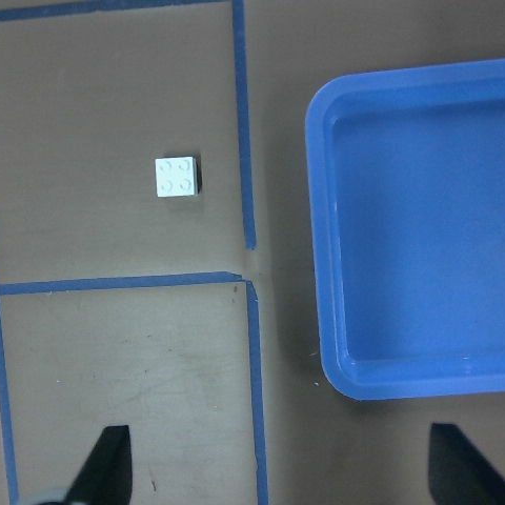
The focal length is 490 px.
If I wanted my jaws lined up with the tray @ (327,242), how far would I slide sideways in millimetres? right by 58
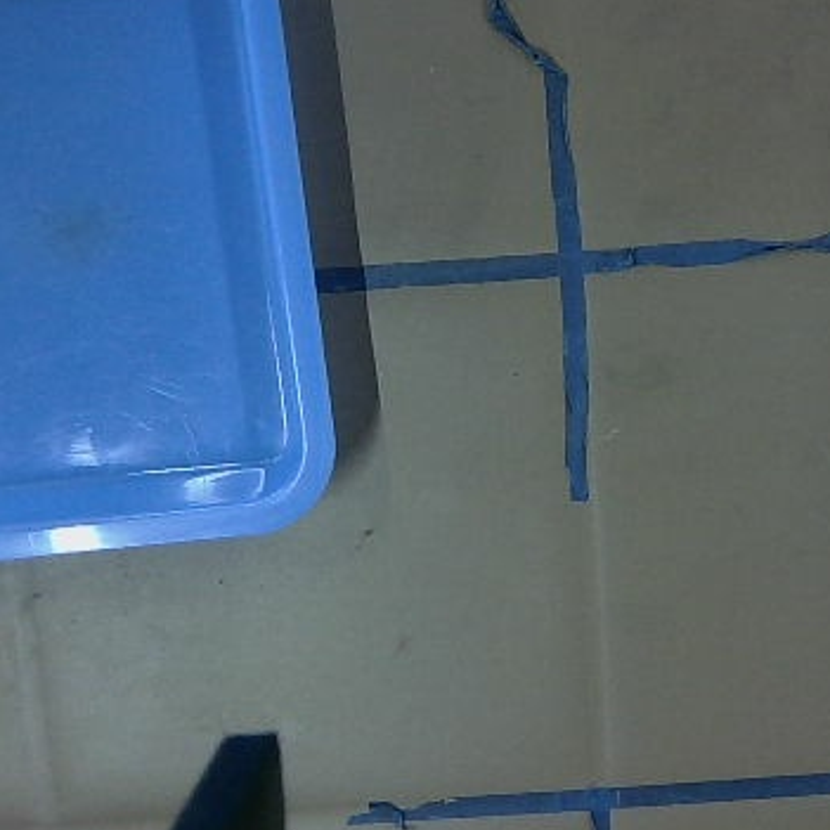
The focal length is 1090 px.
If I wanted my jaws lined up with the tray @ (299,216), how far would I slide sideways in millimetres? left by 102
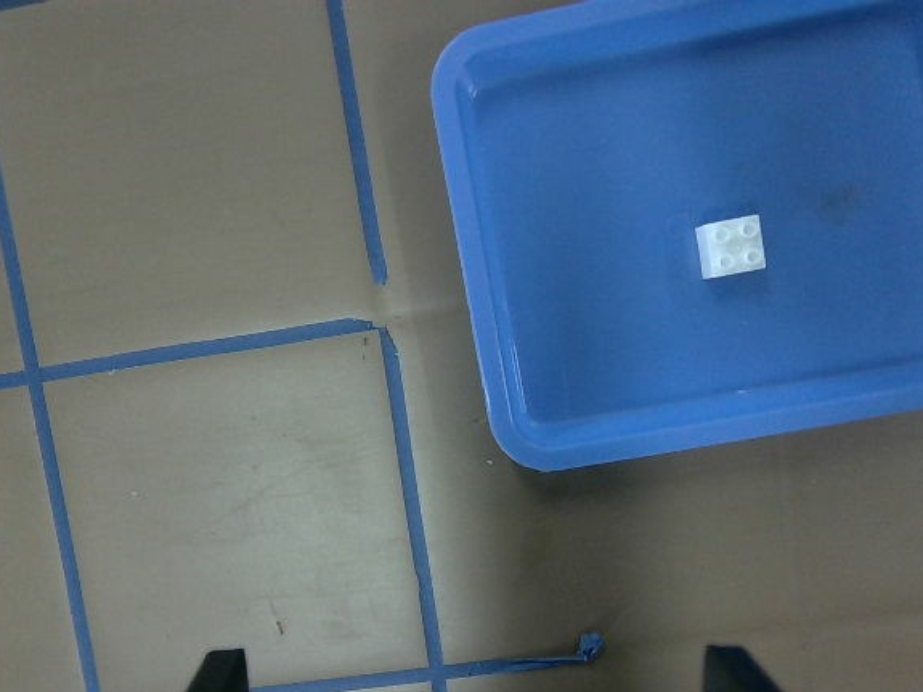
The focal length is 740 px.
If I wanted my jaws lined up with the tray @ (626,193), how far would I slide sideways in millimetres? right by 116
